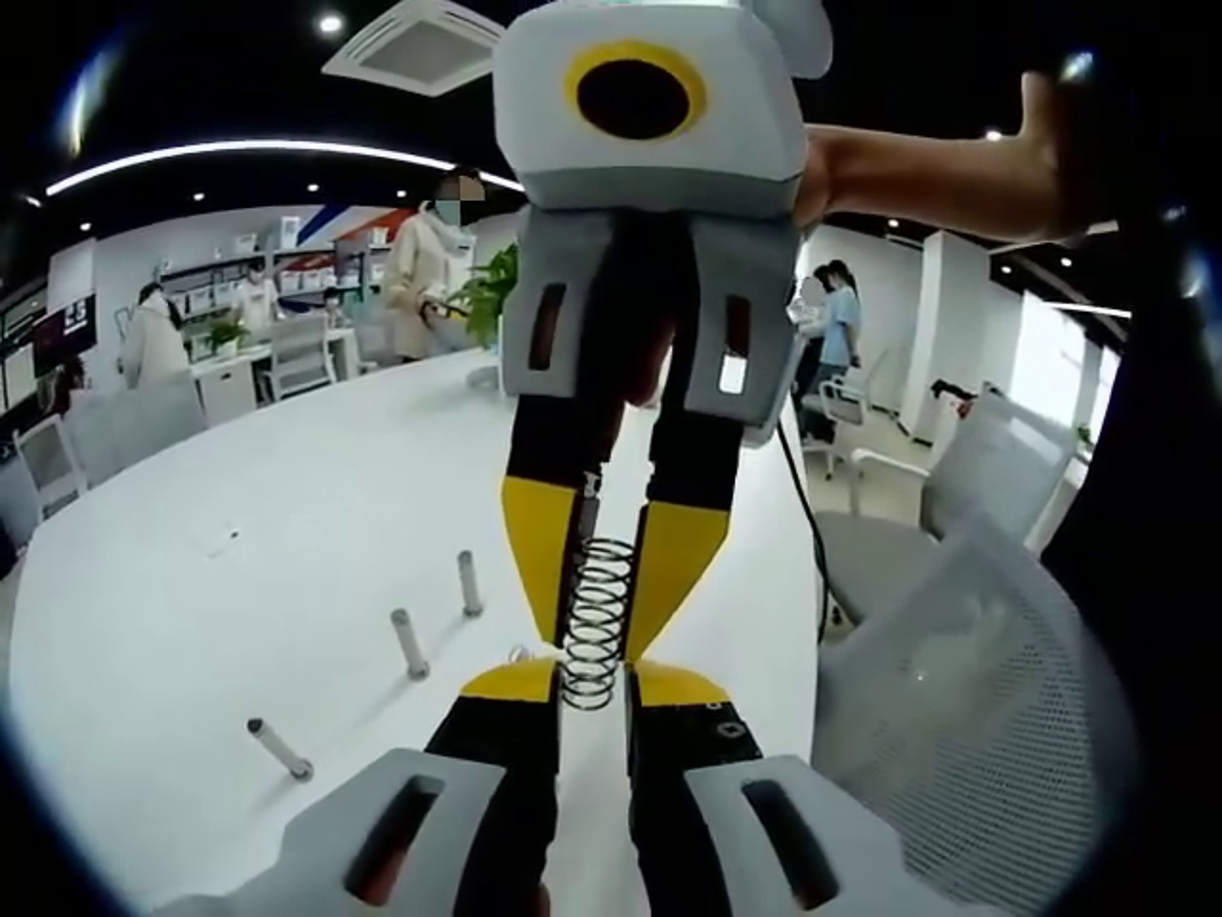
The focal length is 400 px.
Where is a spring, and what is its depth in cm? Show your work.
Location: (596, 572)
Edge pixels: (569, 620), (620, 628)
Apparent size = sqrt((620 - 569)**2 + (628 - 620)**2) = 52 px
Physical size ~ 1.4 cm
Depth = focal length * physical size / apparent size = 400 * 1.4 / 52 = 10.8 cm
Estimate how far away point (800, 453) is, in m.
0.679
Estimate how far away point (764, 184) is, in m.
0.074
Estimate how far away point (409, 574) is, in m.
0.330
